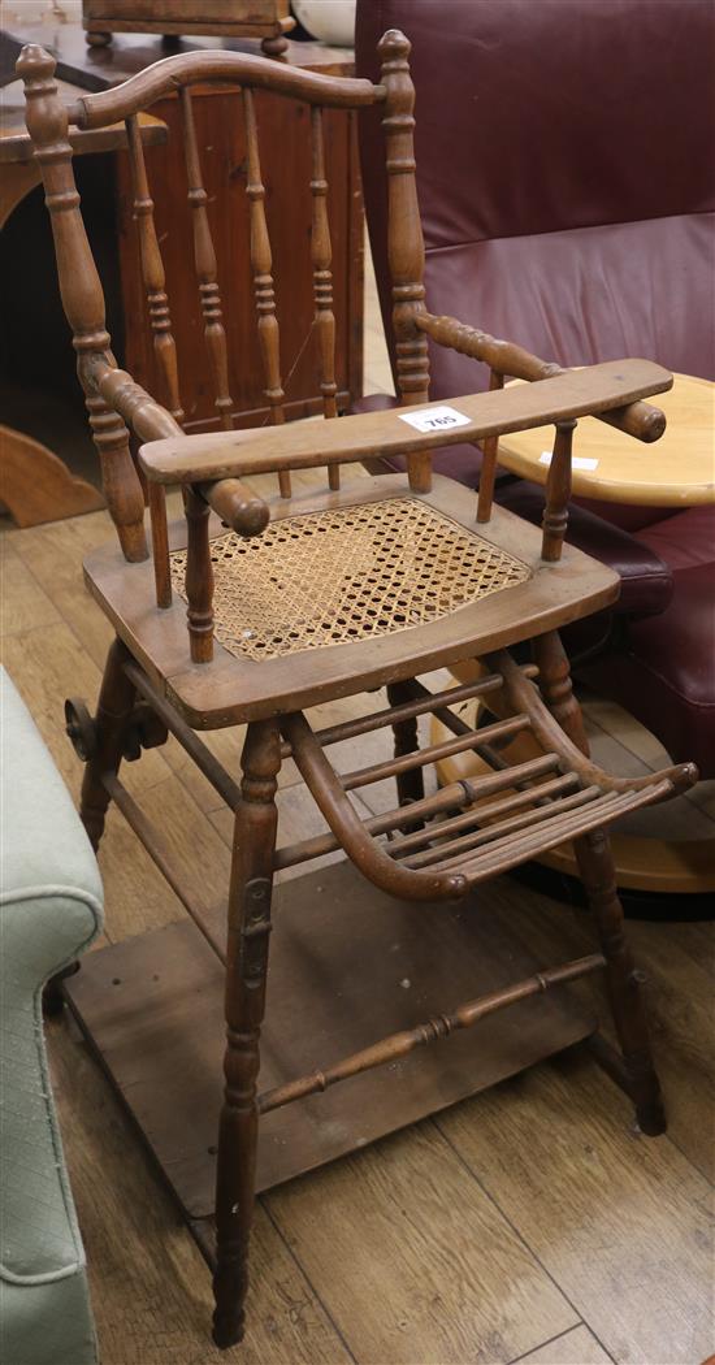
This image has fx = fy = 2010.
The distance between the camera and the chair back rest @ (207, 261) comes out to 1.8 metres.
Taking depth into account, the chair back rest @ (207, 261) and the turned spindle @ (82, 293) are 0.2 metres apart.
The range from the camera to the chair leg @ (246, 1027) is 1.6 metres.
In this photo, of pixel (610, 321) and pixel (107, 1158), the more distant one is pixel (610, 321).
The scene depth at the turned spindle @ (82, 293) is 1.6 metres.
